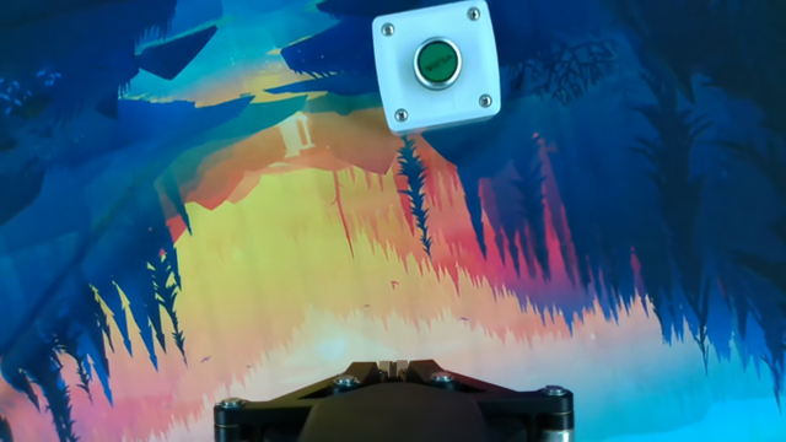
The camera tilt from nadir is 6°.
